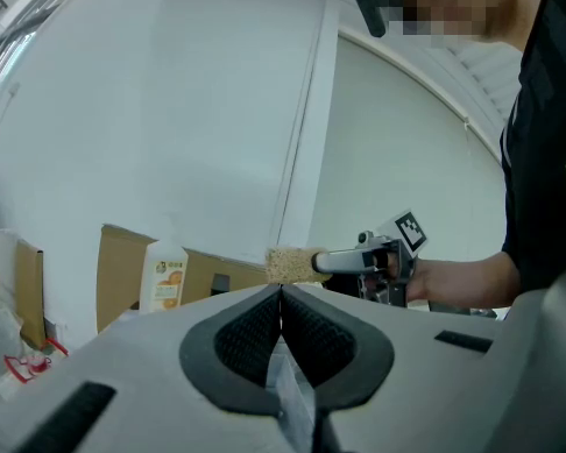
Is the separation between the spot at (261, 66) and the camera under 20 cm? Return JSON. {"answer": false}
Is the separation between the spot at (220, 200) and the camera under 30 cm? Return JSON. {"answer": false}
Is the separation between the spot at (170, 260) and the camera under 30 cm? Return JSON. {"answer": false}
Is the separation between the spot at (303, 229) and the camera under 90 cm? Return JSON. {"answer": true}
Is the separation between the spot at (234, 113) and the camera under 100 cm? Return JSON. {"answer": true}
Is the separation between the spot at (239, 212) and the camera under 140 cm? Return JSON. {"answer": true}
